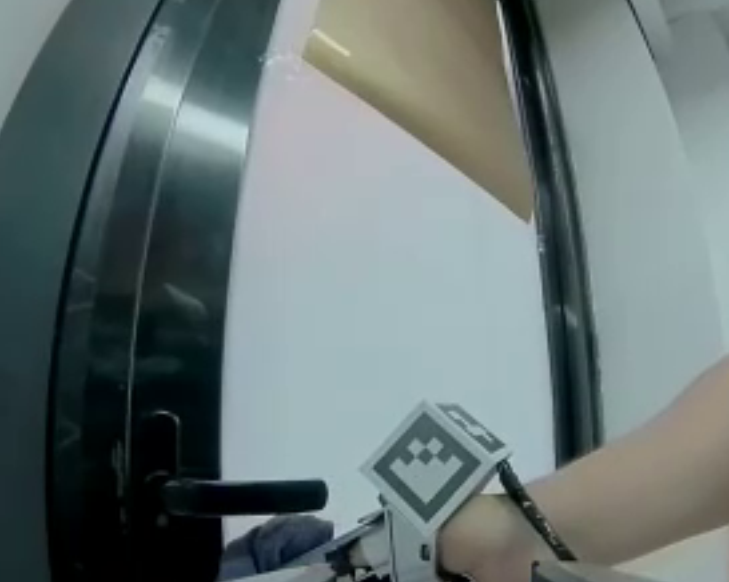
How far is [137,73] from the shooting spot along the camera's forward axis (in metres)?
0.291

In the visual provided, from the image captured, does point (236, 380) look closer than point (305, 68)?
Yes

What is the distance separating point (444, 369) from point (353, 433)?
182mm

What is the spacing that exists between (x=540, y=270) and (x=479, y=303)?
28.9cm

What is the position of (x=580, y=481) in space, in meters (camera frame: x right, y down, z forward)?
(0.133, 0.115, 0.206)

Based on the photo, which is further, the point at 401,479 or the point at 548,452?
the point at 548,452

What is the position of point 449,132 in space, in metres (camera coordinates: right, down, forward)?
(0.138, -0.273, 0.674)

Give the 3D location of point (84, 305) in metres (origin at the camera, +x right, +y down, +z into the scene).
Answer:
(-0.172, 0.003, 0.230)

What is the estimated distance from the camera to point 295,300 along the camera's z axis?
1.311 feet

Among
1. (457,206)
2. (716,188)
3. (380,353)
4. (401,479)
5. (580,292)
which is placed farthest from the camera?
(716,188)

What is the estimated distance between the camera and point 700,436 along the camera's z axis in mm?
176

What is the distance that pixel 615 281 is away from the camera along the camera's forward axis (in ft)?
2.755

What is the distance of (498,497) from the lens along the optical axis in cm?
21.8

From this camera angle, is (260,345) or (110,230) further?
(260,345)

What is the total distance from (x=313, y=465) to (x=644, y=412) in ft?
2.437

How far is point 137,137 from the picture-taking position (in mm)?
285

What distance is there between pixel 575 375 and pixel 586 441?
15.1cm

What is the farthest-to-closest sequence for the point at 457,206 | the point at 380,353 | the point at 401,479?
the point at 457,206 → the point at 380,353 → the point at 401,479

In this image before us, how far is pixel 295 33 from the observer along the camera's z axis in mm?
484

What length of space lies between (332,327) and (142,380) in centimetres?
20.4

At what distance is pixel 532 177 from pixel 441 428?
33.22 inches

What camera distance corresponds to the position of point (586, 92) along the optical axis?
103.0 centimetres

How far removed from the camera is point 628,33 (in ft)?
3.310
